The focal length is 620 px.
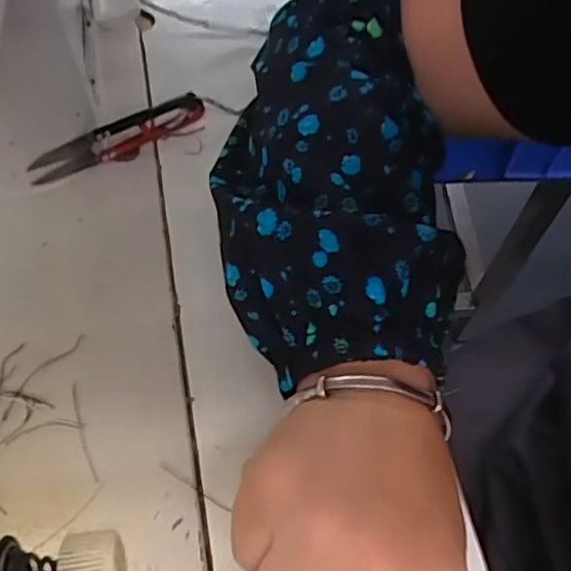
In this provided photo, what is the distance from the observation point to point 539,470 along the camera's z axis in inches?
16.35

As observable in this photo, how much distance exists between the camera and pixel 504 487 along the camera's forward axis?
1.372 feet

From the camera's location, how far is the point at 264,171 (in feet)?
1.035

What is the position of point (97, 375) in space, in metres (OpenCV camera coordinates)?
(-0.089, 0.043, 0.293)

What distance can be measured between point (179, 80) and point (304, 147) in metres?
0.182

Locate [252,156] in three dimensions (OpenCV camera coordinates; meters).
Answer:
(-0.017, -0.068, 0.331)

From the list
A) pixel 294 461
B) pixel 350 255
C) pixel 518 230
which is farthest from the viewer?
pixel 518 230

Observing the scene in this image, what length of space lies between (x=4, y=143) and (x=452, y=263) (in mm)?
229

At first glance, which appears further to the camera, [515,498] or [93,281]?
[515,498]

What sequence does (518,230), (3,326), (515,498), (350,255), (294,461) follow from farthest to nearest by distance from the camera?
1. (518,230)
2. (515,498)
3. (3,326)
4. (350,255)
5. (294,461)

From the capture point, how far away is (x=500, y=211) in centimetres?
90.9

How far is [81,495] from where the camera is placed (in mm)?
264

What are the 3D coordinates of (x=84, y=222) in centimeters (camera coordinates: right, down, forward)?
(-10.9, -3.4, 33.8)

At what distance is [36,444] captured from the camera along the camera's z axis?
10.76 inches

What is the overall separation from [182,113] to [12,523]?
235mm

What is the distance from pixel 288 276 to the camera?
24.3 centimetres

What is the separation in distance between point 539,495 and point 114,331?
0.298 metres

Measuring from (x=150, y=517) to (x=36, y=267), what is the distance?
0.139 meters

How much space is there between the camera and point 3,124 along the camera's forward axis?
1.018ft

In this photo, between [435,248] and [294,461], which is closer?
[294,461]

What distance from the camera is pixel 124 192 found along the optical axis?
0.346 metres

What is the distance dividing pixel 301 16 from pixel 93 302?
0.176 metres

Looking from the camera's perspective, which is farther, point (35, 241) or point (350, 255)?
point (35, 241)
